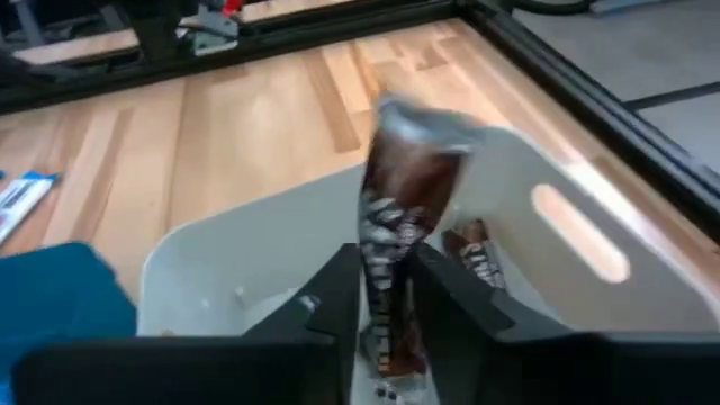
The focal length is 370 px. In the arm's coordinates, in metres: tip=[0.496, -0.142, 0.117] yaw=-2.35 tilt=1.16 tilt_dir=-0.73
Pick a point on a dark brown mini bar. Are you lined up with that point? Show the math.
Dark brown mini bar: at (396, 241)
Going straight down, the gripper lands at: (393, 262)
Offset right in the image ≈ 0.001 m
Offset up in the image ≈ -0.005 m (as if seen from straight overhead; perspective puts the point's pixel above the landing spot)
Image right, in the arm's axes = (cos(yaw), sin(yaw)) = (cos(-2.35), sin(-2.35)) = (-0.703, -0.711)
Image up, in the arm's axes = (-sin(yaw), cos(yaw)) = (0.711, -0.703)
Move = offset right * image right + offset up * image up = 0.001 * (-0.703, -0.711) + (-0.005) * (0.711, -0.703) = (-0.004, 0.003) m
Goal = tip + move = (0.496, -0.142) + (-0.004, 0.003) = (0.492, -0.139) m
Distance to move = sqrt((-0.004)^2 + 0.003^2) = 0.005 m
Lined up (within 0.02 m)? 0.005 < 0.02, so yes
